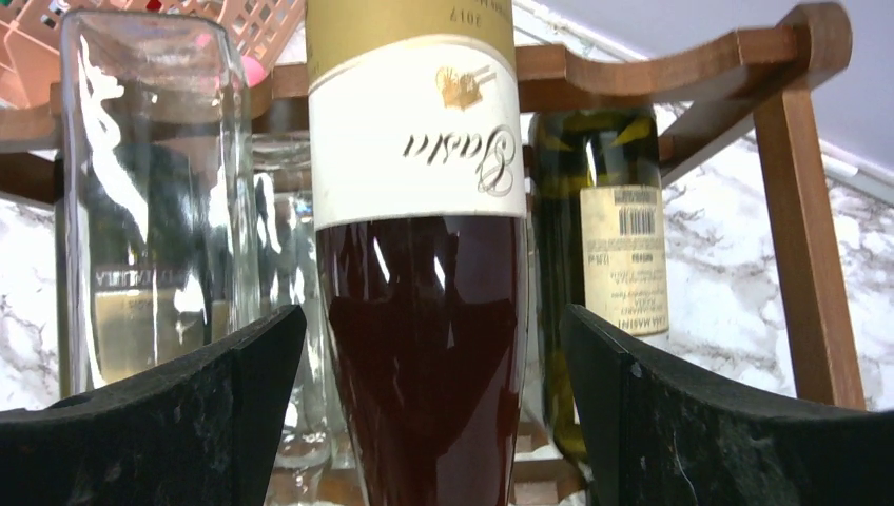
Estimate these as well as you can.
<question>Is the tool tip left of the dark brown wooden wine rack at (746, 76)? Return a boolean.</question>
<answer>true</answer>
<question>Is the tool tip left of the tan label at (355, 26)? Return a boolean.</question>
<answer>false</answer>
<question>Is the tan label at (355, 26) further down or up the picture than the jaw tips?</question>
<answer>up</answer>
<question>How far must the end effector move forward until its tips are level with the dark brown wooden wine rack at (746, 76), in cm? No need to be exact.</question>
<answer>10 cm</answer>
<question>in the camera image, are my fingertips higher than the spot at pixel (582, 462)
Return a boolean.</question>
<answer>true</answer>
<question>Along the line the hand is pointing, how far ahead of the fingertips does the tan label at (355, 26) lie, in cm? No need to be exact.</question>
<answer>5 cm</answer>
